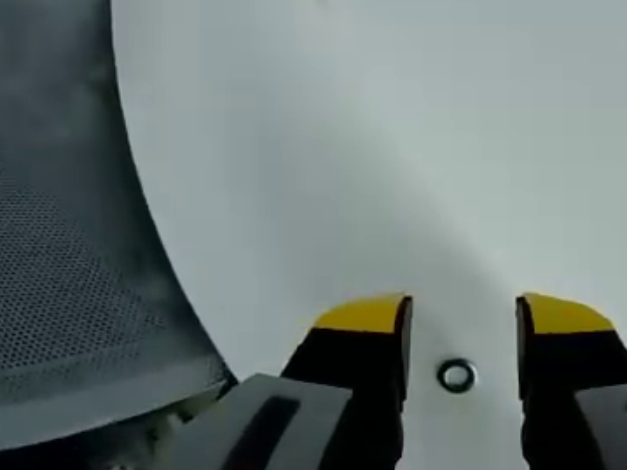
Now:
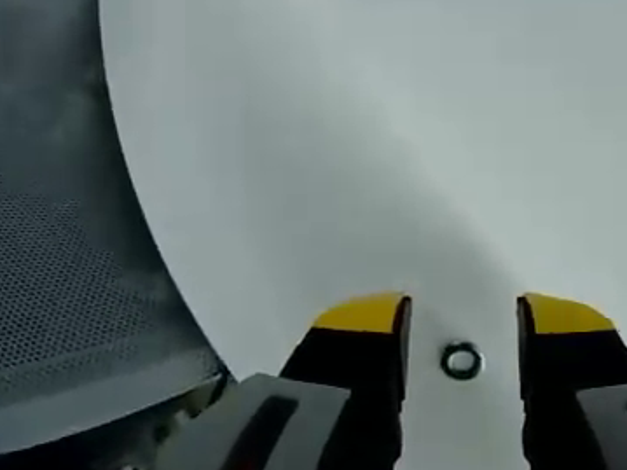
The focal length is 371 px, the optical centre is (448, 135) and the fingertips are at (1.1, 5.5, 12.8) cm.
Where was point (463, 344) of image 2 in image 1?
[458, 360]
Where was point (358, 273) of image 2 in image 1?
[359, 277]
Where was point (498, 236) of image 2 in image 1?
[495, 255]
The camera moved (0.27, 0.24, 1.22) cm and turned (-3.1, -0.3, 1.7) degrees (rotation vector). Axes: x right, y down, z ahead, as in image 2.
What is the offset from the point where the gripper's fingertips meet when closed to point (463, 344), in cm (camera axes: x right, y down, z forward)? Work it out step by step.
Match in image 1: (458, 360)
Lens distortion: too large to triangulate
Estimated depth ≈ 15.0 cm
Right of the camera ≈ 0.7 cm
Down from the camera ≈ 9.5 cm
From the fingertips = (right, down, depth) − fingertips = (0.7, 9.5, 15.0) − (1.1, 5.5, 12.8) = (-0.4, 4.0, 2.2) cm
Is that point where the fingertips would close? no
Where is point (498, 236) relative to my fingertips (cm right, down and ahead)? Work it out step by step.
Match in image 1: (495, 255)
Lens distortion: small
Without the rotation = (495, 255) rotated by (3.1, 0.3, -1.7) degrees = (499, 232)
Disparity in y = 232 − 236 = -4 px, too small to triangulate
Estimated depth ≈ 16.5 cm
Right of the camera ≈ 2.3 cm
Down from the camera ≈ 4.7 cm
From the fingertips = (right, down, depth) − fingertips = (2.3, 4.7, 16.5) − (1.1, 5.5, 12.8) = (1.2, -0.8, 3.7) cm
Is that point where the fingertips would close? no
